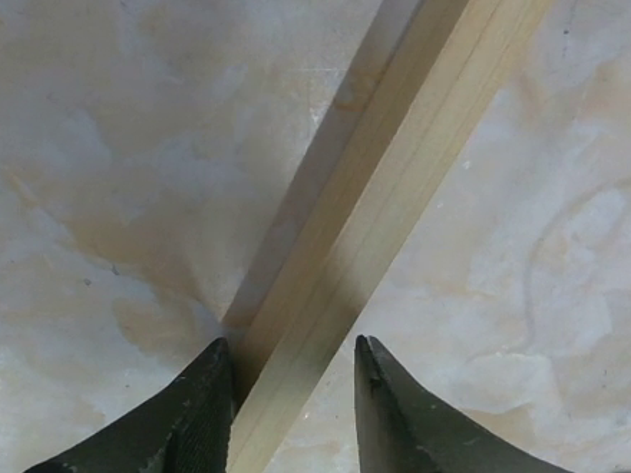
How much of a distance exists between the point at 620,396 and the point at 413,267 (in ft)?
0.34

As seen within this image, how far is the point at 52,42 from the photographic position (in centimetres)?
10.6

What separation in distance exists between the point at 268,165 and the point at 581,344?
4.57 inches

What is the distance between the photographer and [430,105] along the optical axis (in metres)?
0.13

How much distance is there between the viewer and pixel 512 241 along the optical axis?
0.16 metres

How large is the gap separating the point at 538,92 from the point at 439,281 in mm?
50

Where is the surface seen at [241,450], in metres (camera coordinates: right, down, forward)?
(-0.019, 0.055, 0.155)

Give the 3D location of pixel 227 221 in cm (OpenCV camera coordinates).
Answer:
(-1.9, -0.3, 13.2)

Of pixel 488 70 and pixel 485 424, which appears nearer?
pixel 488 70

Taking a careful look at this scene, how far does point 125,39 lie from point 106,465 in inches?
2.85

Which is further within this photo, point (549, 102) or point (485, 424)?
point (485, 424)

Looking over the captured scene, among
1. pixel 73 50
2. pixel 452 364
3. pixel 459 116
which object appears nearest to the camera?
pixel 73 50

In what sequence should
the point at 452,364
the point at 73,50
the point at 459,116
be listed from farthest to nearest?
the point at 452,364 > the point at 459,116 > the point at 73,50

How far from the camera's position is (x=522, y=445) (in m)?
0.20

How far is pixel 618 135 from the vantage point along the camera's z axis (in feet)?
0.49

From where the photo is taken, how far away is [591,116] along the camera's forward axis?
0.14 metres

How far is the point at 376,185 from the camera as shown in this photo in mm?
134

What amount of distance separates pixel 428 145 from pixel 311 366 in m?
0.06

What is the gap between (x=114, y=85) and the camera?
112mm

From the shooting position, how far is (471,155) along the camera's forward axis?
141 millimetres

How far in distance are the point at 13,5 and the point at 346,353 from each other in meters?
0.11

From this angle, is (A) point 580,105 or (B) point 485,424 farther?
(B) point 485,424

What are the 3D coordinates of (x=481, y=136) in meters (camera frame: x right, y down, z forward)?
(0.036, -0.022, 0.140)
